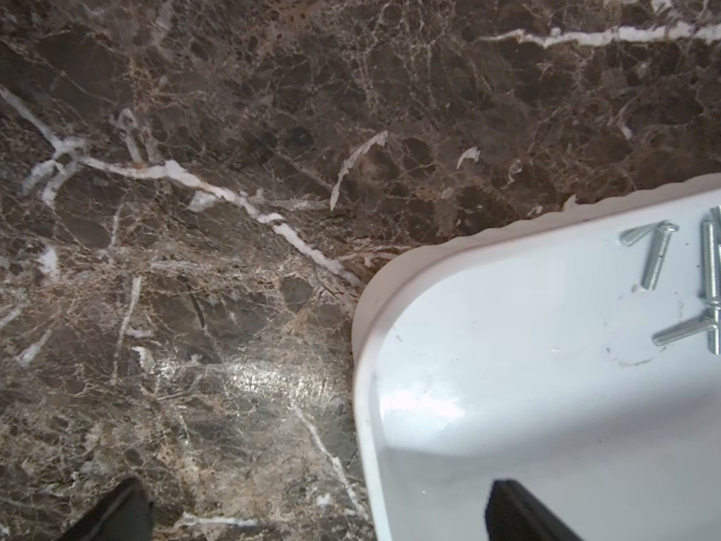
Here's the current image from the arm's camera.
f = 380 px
How far from the camera would you say the spot at (49, 238) is? Measure in inches.
approximately 6.2 inches

Tell me the distance from the viewpoint to the spot at (333, 537). Measure in inches.
approximately 8.8 inches

Need to know the nearer one: the spot at (37, 172) or the spot at (468, 457).
the spot at (37, 172)

How much distance lies between the spot at (468, 457) and the spot at (93, 330), point to point? Measure in inches.
approximately 8.3 inches

I need to know which of the spot at (93, 330) and the spot at (391, 390) is farther from the camera.
the spot at (391, 390)

